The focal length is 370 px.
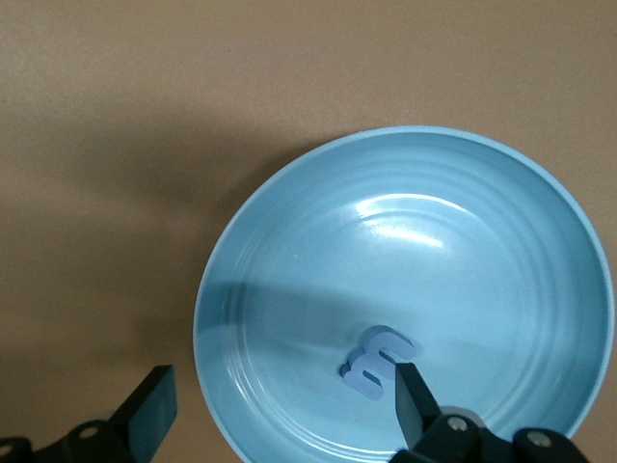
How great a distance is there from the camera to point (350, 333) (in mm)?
191

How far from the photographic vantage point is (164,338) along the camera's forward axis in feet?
0.64

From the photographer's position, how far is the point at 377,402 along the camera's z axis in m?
0.20

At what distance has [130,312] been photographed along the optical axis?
0.19 metres

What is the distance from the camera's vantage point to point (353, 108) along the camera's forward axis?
0.18m

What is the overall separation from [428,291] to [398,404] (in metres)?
0.06

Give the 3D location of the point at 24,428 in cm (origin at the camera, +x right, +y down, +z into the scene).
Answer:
(-15.6, 10.7, 20.3)

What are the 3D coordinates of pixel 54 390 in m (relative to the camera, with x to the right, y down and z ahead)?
(-0.138, 0.085, 0.199)

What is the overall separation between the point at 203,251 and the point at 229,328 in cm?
4.1

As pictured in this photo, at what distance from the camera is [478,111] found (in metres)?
0.18

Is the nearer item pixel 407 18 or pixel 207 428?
pixel 407 18

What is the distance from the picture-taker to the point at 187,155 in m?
0.18

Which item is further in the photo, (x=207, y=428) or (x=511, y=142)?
(x=207, y=428)

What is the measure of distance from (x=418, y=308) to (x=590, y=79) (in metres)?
0.14

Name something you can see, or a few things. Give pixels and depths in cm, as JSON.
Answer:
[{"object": "blue plate", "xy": [222, 281], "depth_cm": 17.3}]

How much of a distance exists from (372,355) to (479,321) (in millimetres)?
58

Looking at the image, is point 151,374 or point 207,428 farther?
point 207,428

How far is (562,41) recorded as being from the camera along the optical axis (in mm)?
174
